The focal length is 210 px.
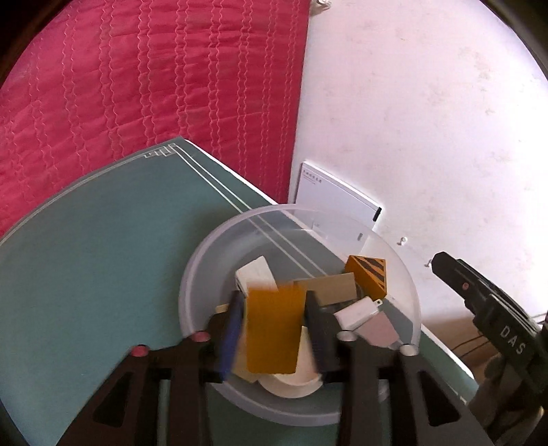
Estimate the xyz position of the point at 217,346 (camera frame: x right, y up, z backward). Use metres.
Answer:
(-0.023, -0.042, -0.075)

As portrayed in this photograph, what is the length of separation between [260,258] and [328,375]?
12.6cm

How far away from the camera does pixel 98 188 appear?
12.07 inches

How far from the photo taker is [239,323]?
95mm

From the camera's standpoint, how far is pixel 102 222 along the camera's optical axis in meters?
0.248

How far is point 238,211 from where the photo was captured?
0.944ft

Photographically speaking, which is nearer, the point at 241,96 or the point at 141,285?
the point at 141,285

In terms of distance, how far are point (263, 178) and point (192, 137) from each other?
377mm

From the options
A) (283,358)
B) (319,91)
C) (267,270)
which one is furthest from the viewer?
(319,91)

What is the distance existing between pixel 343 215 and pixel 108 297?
0.959ft

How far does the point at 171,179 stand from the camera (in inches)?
13.10

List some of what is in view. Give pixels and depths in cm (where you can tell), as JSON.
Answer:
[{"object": "red quilted mattress", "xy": [137, 85], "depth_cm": 33.0}, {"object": "green-topped table", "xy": [86, 260]}, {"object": "pale cup", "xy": [295, 381], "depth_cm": 12.9}, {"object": "clear plastic bowl", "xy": [192, 284]}, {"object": "flat orange block", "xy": [274, 329], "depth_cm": 9.8}]

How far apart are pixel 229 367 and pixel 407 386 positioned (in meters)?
0.066

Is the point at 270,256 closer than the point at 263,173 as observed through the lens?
Yes

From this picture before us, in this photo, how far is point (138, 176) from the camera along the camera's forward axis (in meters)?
0.337

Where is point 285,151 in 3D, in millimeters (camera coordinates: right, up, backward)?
(42, 387, -848)

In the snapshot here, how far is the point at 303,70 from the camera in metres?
0.639

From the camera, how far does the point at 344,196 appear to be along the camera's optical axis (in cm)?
80.6
